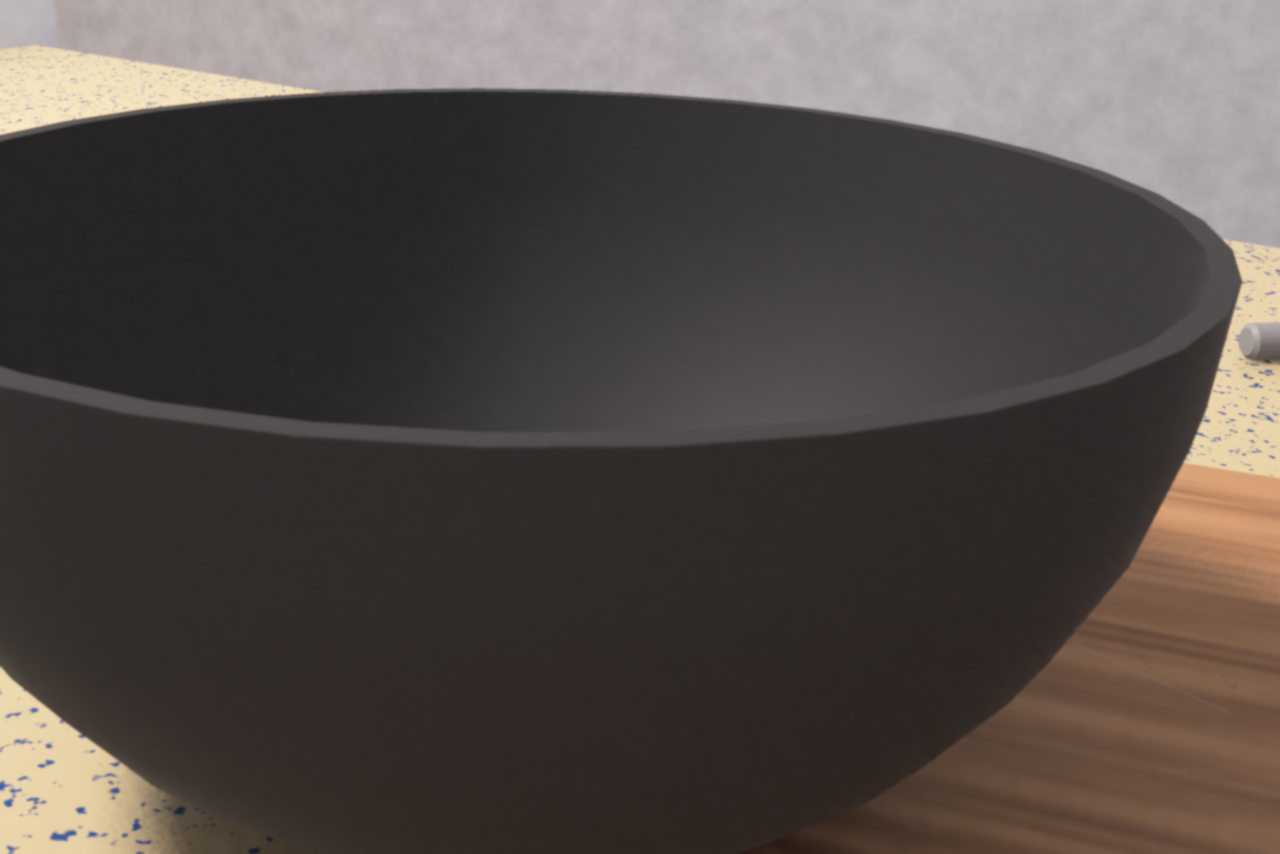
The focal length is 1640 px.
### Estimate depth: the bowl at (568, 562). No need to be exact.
124 mm

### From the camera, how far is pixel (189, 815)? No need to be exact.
194 mm

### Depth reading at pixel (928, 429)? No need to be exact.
127 mm

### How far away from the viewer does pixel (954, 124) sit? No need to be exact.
3613 mm

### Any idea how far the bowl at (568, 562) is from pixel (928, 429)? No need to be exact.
30 mm

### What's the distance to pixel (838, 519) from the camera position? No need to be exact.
127 mm

